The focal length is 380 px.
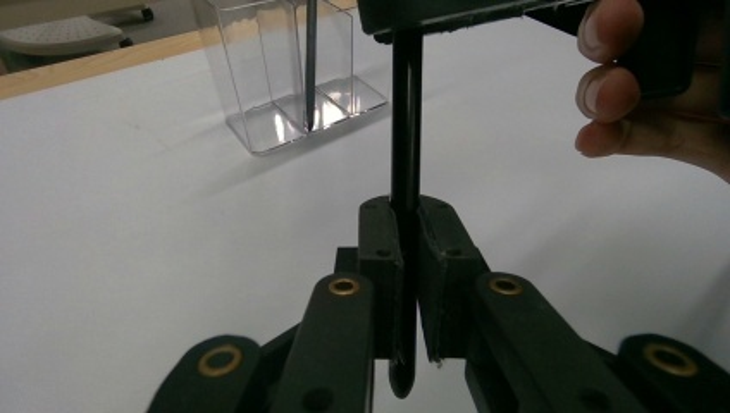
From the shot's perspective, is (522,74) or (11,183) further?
(522,74)

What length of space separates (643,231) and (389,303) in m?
0.232

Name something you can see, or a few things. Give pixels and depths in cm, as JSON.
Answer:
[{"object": "dark handle", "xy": [407, 129], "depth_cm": 8.2}]

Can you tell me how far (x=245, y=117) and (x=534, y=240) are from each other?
198 mm

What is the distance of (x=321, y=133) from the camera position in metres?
0.290

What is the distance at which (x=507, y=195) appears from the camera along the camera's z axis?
0.251m

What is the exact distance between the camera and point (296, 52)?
233 mm

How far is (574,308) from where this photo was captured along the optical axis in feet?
0.646

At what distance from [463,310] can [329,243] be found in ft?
0.494

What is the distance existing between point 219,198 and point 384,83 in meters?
0.184

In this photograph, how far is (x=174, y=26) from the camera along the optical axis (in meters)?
1.727

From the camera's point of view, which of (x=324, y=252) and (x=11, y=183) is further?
(x=11, y=183)

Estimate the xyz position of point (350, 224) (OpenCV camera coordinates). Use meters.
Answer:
(-0.009, 0.011, 0.231)

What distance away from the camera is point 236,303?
7.60 inches

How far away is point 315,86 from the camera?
0.259 metres

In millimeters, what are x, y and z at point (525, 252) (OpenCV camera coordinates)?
(95, 27, 221)

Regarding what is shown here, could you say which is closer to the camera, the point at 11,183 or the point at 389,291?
the point at 389,291

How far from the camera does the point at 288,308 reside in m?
0.192
